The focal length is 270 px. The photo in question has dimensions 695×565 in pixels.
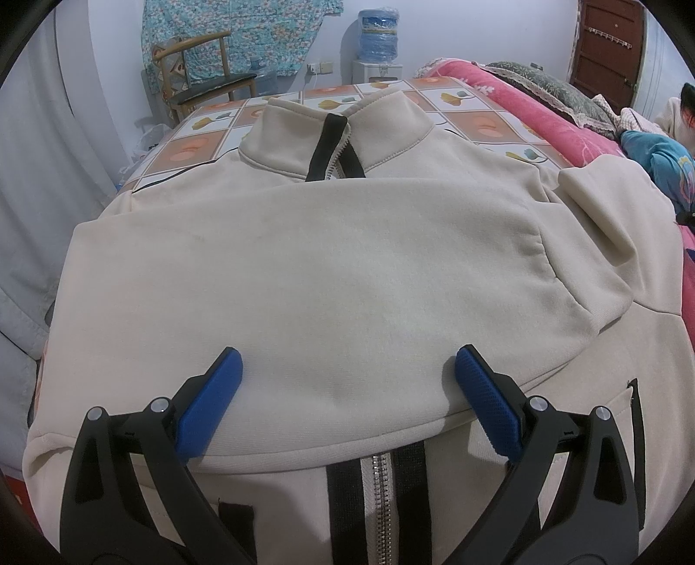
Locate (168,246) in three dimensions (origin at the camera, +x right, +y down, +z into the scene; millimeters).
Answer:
(-116, -21, 144)

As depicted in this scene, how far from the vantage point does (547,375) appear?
9.9cm

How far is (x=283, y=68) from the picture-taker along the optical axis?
51.00 inches

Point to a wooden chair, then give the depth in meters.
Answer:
[194,74], 1.121 meters

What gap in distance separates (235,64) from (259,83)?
0.23 m

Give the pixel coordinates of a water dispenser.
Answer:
[377, 38]

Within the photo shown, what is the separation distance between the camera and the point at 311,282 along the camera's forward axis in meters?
0.13

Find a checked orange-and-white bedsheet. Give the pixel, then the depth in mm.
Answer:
[204, 144], 271 mm

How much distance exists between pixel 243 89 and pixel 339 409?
5.562 feet

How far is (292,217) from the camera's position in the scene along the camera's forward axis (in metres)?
0.15

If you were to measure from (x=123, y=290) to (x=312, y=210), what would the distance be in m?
0.13

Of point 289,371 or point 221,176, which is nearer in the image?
point 289,371

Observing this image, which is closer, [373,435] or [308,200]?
[373,435]

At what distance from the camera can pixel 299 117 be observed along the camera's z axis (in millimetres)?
182

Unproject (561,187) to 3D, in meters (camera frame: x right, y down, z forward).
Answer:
(0.202, -0.086, 0.183)

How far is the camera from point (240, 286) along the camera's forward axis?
13.0cm

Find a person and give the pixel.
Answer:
(678, 116)

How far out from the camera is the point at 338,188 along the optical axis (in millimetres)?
162

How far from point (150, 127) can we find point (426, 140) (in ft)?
6.16

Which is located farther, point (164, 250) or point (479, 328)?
point (164, 250)

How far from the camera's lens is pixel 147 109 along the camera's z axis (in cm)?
110.6

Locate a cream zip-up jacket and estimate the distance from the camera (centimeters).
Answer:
(339, 270), 13.4 centimeters
